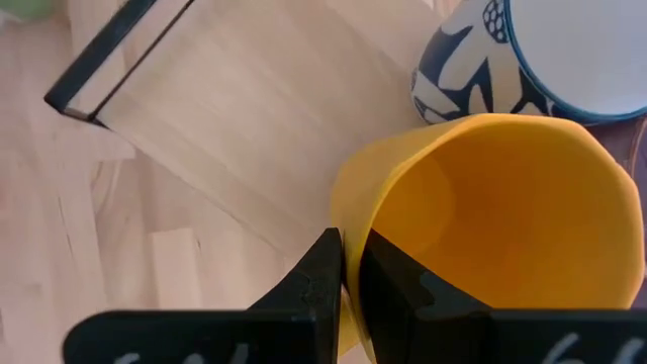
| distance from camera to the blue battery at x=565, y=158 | no blue battery visible |
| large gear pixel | not found |
